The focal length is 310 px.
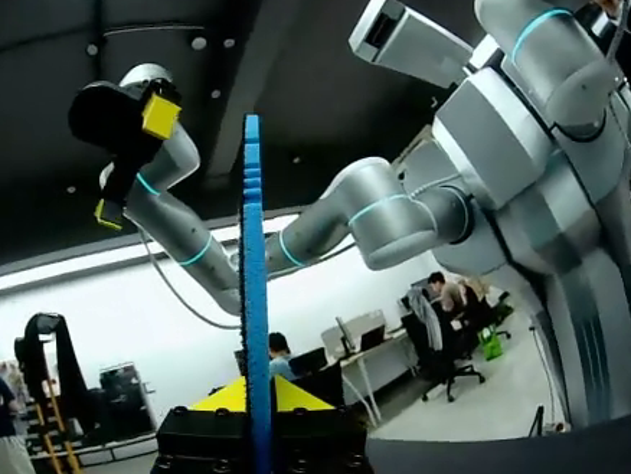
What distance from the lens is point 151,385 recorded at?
2.412 m

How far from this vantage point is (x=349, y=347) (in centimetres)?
335.6

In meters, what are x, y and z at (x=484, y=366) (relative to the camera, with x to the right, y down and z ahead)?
(1.923, 1.334, 2.752)

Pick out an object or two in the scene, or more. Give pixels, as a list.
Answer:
- insole [255,340]

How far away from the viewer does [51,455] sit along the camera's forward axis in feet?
4.062

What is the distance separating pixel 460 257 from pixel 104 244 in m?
3.087

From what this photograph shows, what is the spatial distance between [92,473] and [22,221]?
2761 mm

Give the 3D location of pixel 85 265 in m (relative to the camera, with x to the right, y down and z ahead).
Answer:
(-2.265, 0.250, 2.391)

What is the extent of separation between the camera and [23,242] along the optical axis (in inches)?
81.56

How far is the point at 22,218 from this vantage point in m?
2.099

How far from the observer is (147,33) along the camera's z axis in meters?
1.580

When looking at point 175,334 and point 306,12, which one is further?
point 175,334

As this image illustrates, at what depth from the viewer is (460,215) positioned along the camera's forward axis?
0.598 meters

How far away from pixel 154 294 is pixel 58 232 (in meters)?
1.297

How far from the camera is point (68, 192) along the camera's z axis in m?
2.455

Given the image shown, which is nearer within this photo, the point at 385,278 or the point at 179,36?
the point at 179,36

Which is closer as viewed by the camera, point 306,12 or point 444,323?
point 306,12

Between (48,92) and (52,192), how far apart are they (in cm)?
133.4
